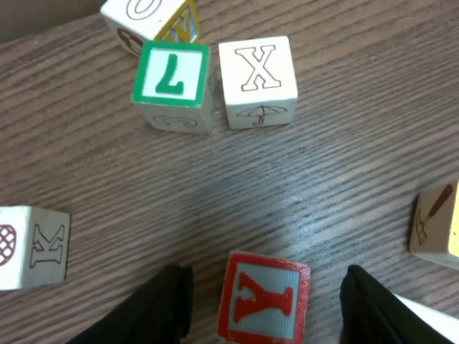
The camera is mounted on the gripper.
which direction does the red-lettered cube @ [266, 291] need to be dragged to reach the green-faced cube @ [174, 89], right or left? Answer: left
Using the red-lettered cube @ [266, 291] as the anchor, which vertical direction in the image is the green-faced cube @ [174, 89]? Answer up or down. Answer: up
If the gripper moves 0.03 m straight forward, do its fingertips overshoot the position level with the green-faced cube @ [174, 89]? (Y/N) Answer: N
